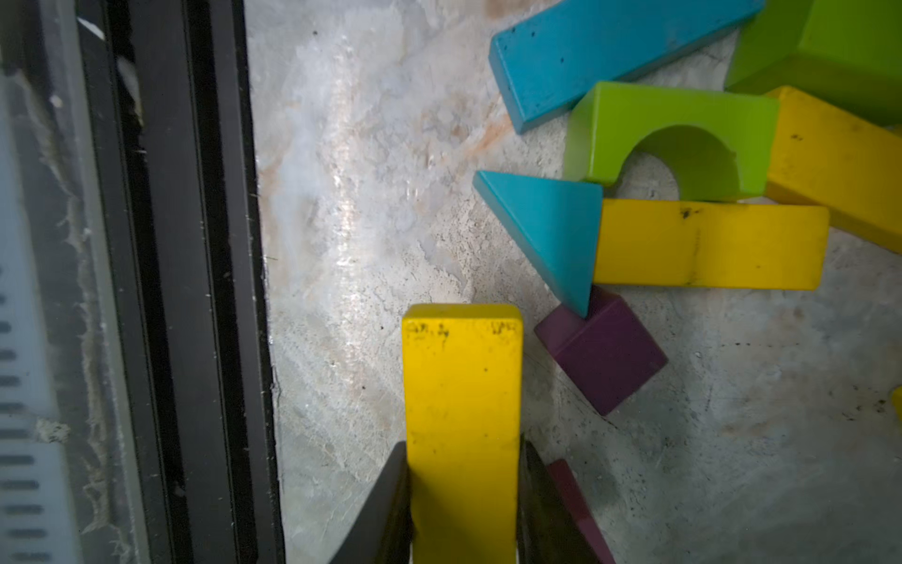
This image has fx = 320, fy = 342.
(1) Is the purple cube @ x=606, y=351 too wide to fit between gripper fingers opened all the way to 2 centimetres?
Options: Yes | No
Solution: Yes
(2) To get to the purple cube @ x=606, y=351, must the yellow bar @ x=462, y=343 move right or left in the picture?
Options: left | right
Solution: right
